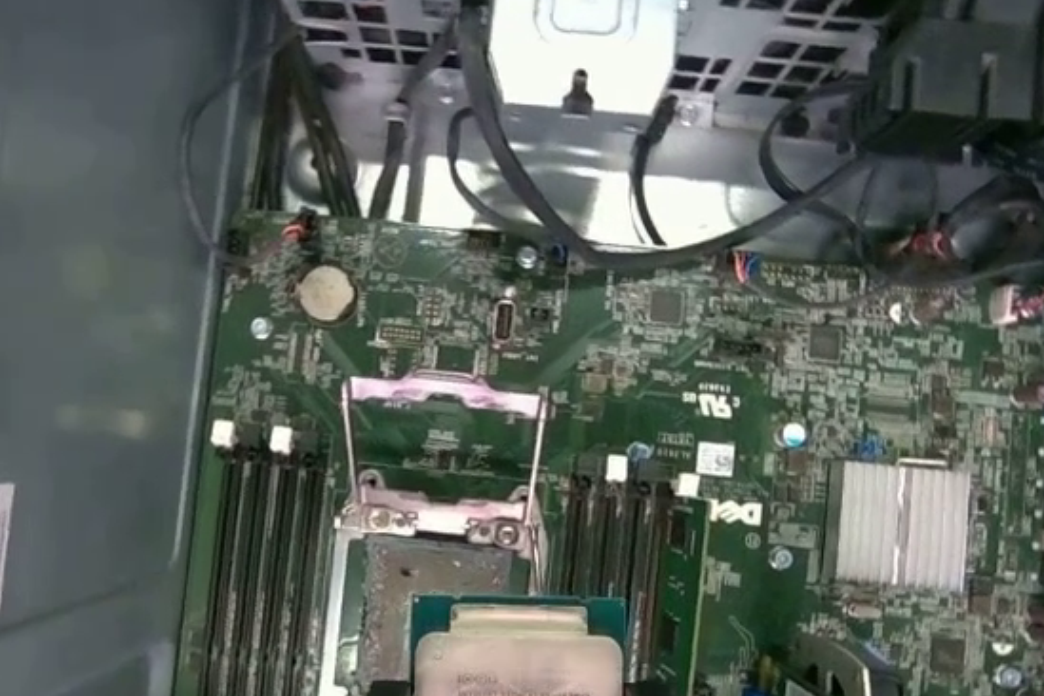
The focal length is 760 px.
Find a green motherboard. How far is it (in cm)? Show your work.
Pixel: (696, 451)
Edge pixels: (197, 492), (1035, 577)
Span in the image = sqrt((1035 - 197)^2 + (577 - 492)^2) = 842 px
Real span ≈ 30.0 cm
Distance = focal length * real span / span in the image = 760 * 30.0 / 842 = 27.1 cm
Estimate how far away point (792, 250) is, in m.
0.285
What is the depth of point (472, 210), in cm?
29.1
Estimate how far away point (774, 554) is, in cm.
26.5
